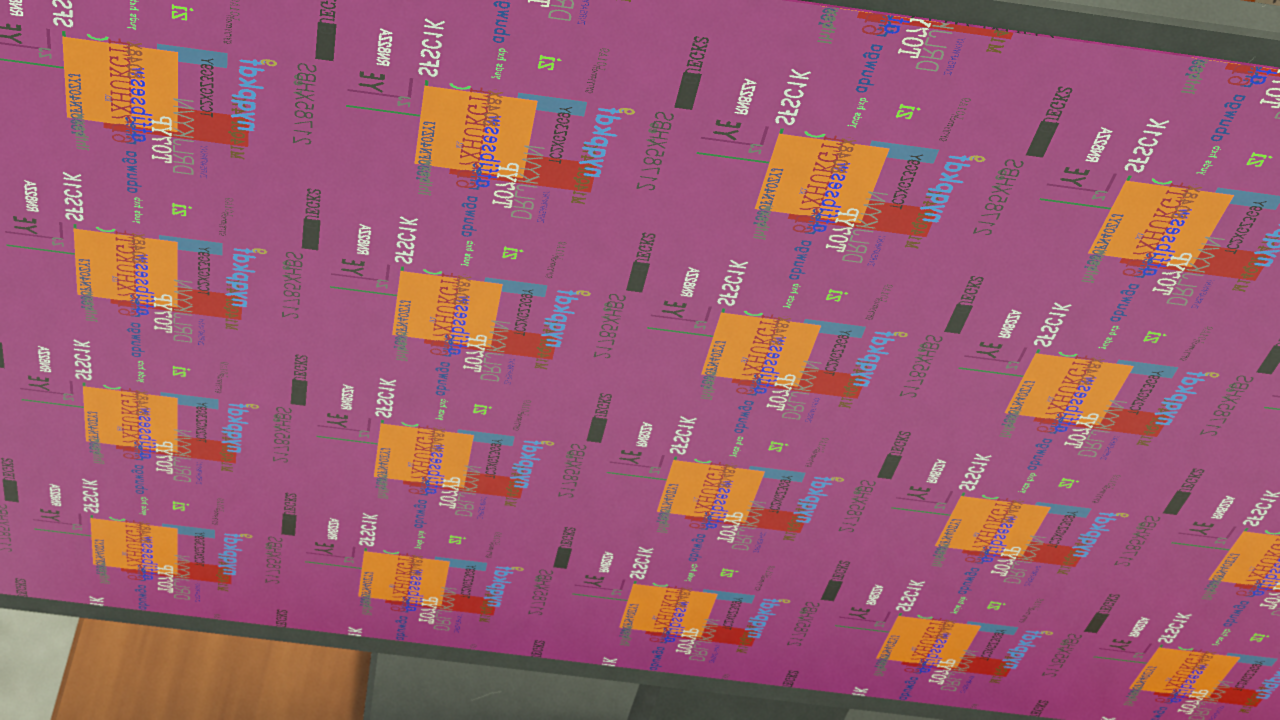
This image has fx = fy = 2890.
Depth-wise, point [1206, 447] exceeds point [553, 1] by 130 mm.
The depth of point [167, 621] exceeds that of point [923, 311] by 168 mm.
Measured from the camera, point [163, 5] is 543 mm away.
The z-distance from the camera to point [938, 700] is 798 mm.
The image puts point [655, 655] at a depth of 785 mm.
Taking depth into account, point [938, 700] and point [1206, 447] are 160 mm apart.
